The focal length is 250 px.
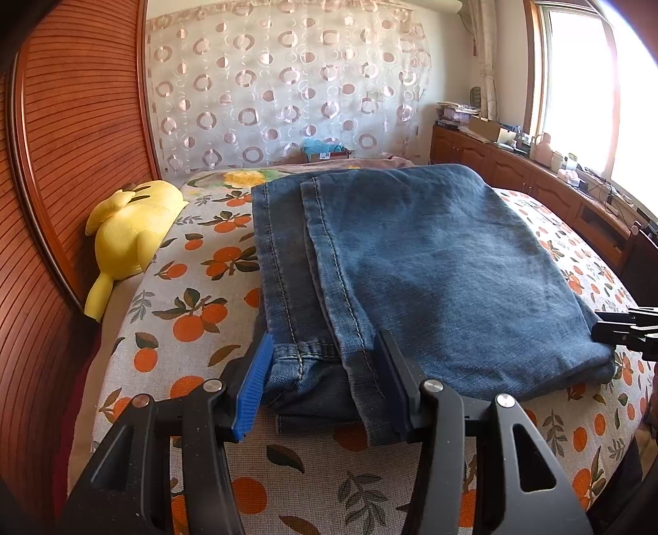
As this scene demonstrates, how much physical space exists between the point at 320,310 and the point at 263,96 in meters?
1.875

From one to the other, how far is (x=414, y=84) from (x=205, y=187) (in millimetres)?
1760

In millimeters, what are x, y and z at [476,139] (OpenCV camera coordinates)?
(1083, -968, 1364)

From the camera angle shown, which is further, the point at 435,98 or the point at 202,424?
the point at 435,98

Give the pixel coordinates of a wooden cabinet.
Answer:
[535,177]

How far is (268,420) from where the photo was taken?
0.112 meters

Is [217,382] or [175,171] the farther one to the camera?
[175,171]

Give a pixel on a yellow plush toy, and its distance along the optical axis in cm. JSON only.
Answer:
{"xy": [132, 231], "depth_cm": 41.6}

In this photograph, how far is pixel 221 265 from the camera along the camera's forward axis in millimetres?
208

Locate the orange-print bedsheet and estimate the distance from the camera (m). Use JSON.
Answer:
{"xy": [185, 321], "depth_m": 0.160}

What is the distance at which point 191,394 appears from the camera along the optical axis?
69 millimetres

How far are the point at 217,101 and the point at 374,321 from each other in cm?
193.4

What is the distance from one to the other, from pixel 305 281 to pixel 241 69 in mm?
1902

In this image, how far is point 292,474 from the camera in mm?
91

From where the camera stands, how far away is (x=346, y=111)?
1619 millimetres

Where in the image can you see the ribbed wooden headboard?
(62, 165)

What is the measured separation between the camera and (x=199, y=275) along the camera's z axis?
197mm

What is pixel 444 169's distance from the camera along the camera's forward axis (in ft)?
0.737

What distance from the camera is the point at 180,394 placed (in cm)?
11.8

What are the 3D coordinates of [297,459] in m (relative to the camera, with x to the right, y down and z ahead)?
(-0.012, 0.086, 0.097)
